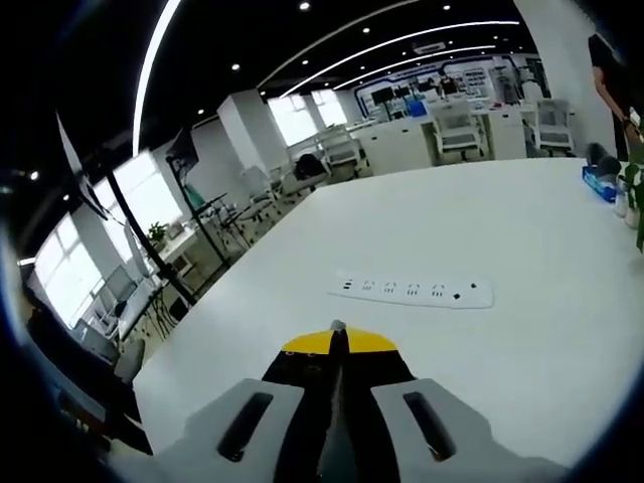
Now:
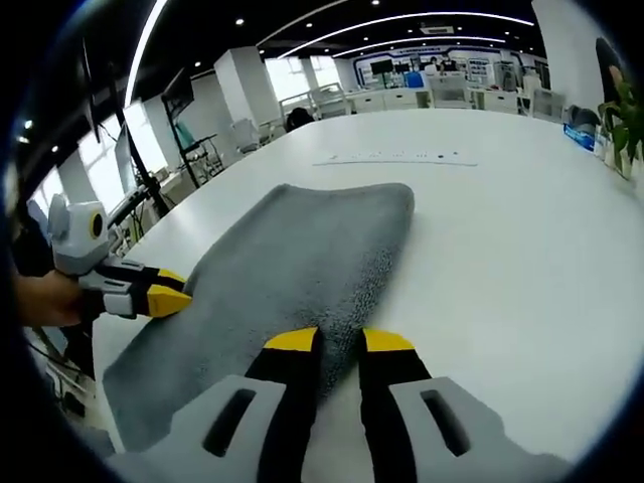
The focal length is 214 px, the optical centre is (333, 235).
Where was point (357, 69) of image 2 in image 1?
[359, 99]
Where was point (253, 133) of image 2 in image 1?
[264, 180]
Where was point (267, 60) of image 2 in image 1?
[269, 101]
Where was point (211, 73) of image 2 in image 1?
[216, 119]
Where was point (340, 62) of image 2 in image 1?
[341, 94]
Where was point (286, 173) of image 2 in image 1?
[304, 300]
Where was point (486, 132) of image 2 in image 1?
[506, 219]
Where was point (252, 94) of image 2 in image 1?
[258, 138]
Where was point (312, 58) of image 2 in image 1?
[313, 93]
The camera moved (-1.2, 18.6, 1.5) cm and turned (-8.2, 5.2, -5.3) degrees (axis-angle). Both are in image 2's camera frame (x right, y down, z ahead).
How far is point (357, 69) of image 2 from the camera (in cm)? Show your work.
Same point in image 1: (359, 99)
Lens distortion: too large to triangulate
Estimated depth: about 547.7 cm
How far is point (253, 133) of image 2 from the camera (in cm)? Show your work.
Same point in image 1: (264, 180)
Lens distortion: too large to triangulate
Estimated depth: about 294.9 cm
